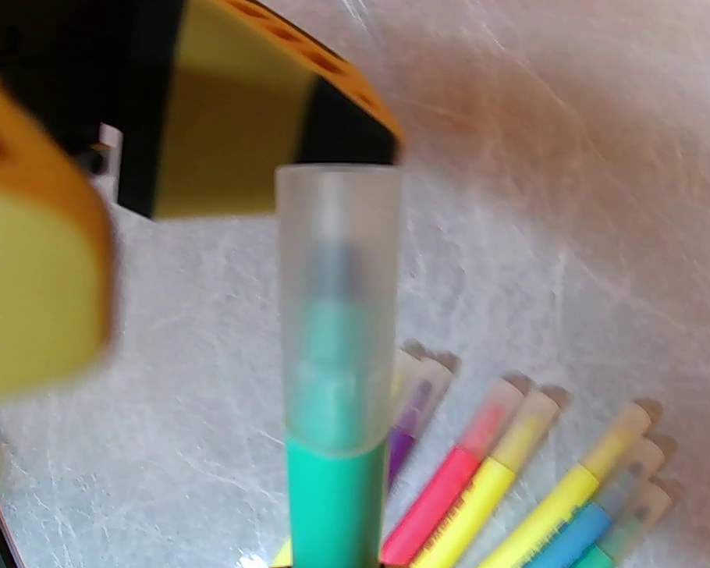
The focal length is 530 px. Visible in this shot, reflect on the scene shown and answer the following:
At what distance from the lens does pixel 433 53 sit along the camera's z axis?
347mm

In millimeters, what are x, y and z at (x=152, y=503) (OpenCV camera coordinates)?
(-118, 128, 273)

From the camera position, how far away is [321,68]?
0.095 metres

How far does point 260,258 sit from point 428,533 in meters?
0.190

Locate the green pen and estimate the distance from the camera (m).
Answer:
(334, 512), 0.068 m

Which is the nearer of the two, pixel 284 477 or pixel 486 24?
pixel 284 477

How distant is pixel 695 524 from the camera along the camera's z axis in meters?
0.170

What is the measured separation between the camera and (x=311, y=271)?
0.061 meters

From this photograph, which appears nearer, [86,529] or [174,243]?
[86,529]

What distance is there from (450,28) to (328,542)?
1.224ft

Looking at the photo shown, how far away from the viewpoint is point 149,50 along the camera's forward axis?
10.4cm

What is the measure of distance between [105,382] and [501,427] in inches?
10.26

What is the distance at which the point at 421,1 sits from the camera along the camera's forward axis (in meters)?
0.382

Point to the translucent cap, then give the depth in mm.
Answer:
[337,309], 61 mm

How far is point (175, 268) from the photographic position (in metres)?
0.347

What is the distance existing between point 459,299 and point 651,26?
253 millimetres

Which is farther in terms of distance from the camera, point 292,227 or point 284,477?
point 284,477

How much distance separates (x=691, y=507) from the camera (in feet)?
0.572

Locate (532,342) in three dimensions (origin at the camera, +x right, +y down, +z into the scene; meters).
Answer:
(0.084, 0.026, 0.237)
